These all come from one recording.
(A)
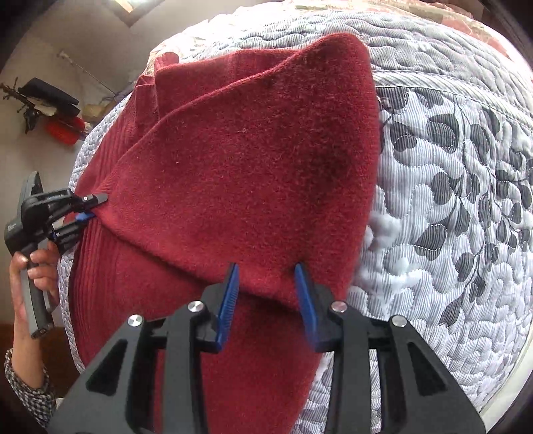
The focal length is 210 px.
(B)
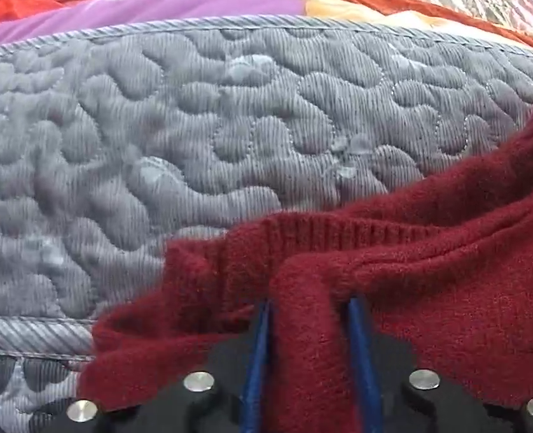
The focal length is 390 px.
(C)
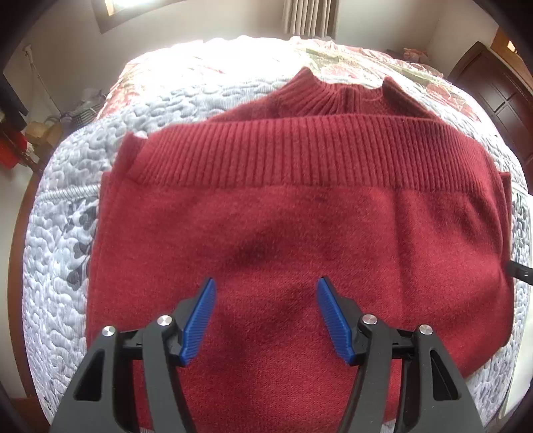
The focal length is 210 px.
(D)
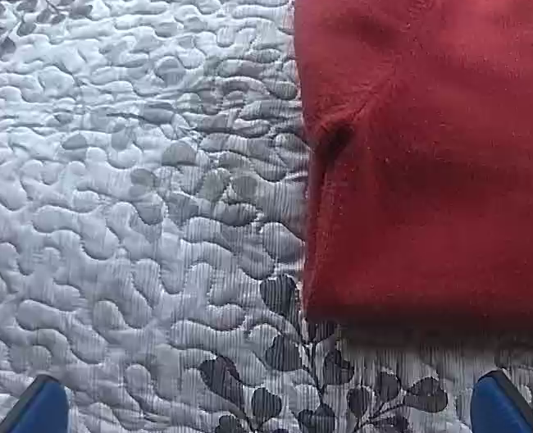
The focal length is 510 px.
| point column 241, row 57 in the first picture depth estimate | 14 cm |
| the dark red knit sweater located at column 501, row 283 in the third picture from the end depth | 11 cm |
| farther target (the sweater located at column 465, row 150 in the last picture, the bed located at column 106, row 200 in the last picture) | The bed |
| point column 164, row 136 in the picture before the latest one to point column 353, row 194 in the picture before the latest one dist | 18 cm |
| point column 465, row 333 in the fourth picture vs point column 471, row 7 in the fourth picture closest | Point column 465, row 333 in the fourth picture |
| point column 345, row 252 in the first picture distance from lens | 11 cm |
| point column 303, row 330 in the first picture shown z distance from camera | 12 cm |
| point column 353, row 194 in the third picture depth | 14 cm |
